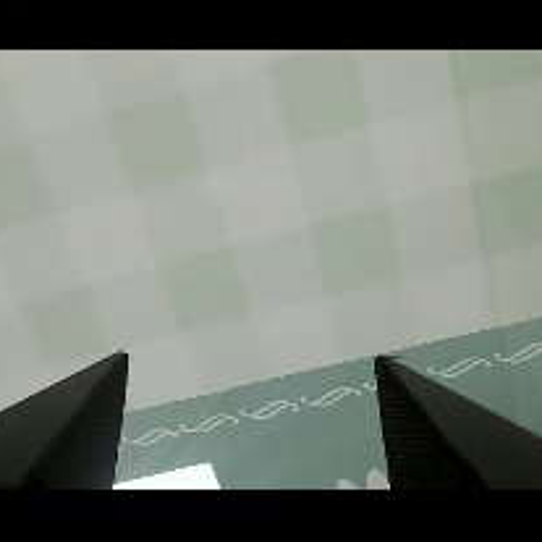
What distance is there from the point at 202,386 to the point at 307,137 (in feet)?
0.477

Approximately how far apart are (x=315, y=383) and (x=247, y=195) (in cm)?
11.0

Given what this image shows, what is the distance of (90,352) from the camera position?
33.9cm

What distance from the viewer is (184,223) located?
314mm

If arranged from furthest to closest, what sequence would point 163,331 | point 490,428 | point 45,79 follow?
1. point 163,331
2. point 45,79
3. point 490,428

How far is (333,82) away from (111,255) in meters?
0.139

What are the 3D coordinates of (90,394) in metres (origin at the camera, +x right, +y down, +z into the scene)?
(-0.031, 0.021, 0.106)

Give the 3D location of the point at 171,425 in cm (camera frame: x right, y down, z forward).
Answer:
(-5.6, 8.7, 35.4)

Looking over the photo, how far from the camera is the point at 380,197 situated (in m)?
0.307

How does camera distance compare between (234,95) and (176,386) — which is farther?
(176,386)

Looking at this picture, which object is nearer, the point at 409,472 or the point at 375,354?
the point at 409,472

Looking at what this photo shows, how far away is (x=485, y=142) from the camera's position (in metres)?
0.297

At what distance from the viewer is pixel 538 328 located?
329 mm

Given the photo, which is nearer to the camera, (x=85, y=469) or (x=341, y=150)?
(x=85, y=469)

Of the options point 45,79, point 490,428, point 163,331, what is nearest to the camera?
point 490,428

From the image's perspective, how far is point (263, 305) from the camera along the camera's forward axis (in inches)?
12.89

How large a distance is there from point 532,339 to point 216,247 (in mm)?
172

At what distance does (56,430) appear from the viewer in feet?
0.300

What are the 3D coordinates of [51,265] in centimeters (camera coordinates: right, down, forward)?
(-11.3, -0.3, 32.3)

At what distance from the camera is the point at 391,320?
12.96 inches

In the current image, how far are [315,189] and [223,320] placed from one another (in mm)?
84

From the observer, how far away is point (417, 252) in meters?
0.316

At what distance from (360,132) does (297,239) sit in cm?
6.0
